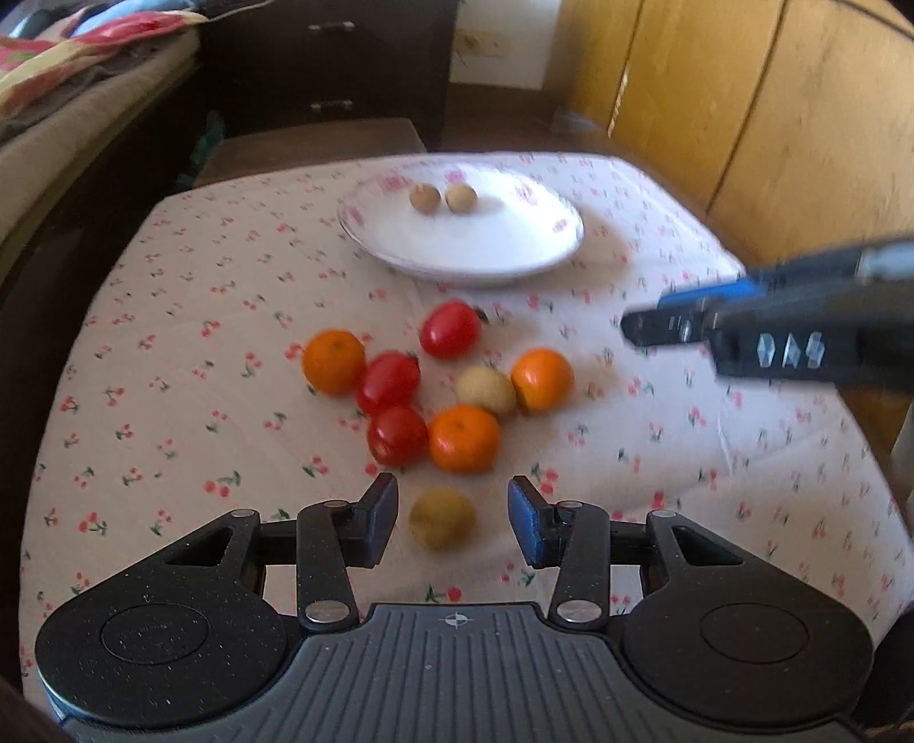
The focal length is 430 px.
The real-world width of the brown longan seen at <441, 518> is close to 2.8 cm.
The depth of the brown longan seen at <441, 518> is 17.3 cm.
